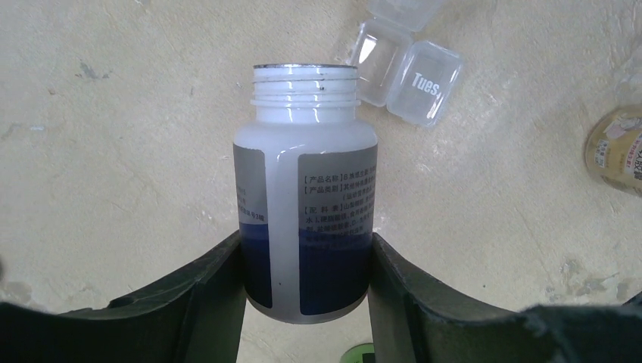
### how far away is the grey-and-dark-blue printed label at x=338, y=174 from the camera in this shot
9.8 cm

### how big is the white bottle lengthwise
8.3 cm

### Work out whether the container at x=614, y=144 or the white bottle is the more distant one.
the container

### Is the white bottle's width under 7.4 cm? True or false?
true

